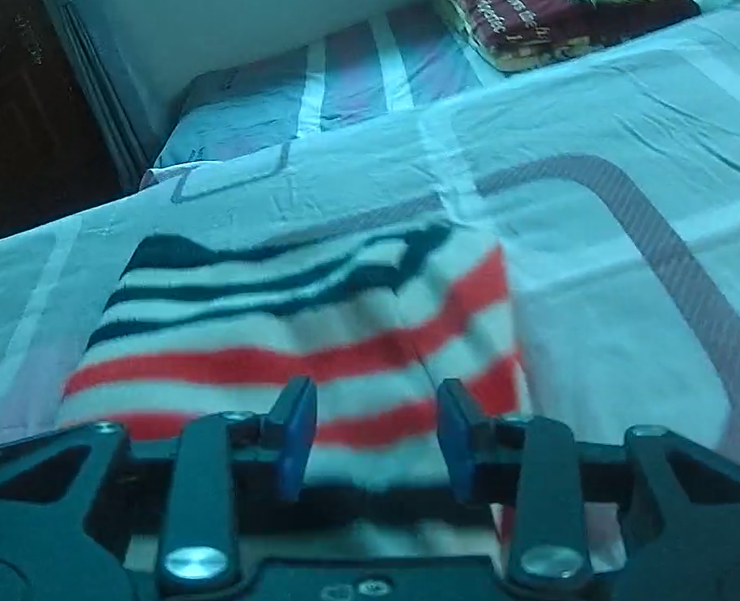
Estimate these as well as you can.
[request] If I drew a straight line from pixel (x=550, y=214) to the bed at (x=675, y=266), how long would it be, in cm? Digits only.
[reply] 8.4
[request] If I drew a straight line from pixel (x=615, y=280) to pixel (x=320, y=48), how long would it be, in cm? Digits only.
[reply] 161.0
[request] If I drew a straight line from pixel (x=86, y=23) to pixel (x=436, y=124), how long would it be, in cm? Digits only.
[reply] 158.6
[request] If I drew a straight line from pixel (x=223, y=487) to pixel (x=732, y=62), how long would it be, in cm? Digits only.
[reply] 48.3
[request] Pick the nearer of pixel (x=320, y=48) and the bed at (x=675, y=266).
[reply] bed at (x=675, y=266)
